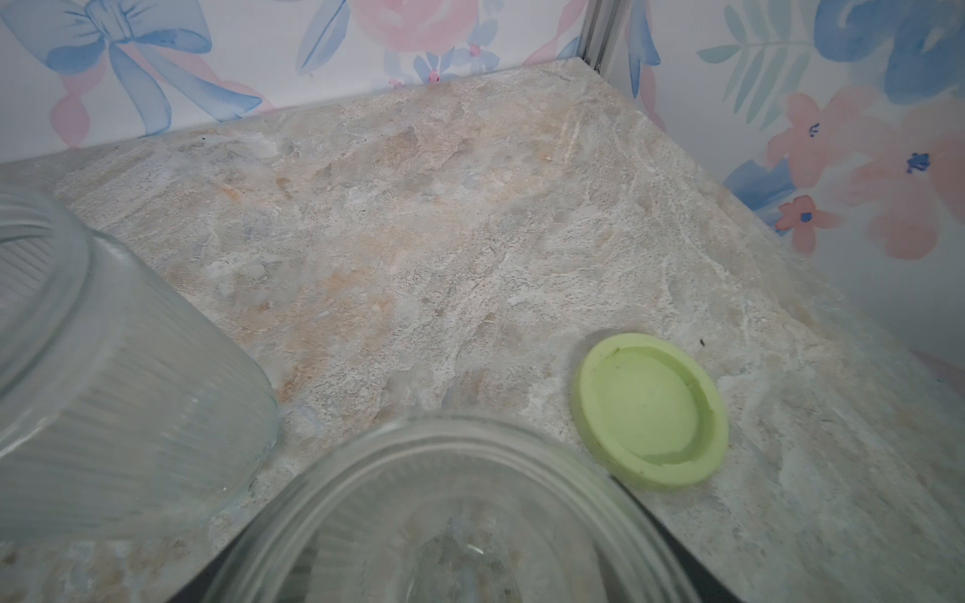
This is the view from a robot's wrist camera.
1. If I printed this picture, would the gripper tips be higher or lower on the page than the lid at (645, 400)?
Lower
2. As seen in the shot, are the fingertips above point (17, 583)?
Yes
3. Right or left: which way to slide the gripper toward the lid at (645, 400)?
Right
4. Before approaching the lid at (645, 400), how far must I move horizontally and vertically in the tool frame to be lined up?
Right 105 millimeters, down 48 millimeters
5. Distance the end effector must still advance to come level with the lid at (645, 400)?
Around 90 millimeters
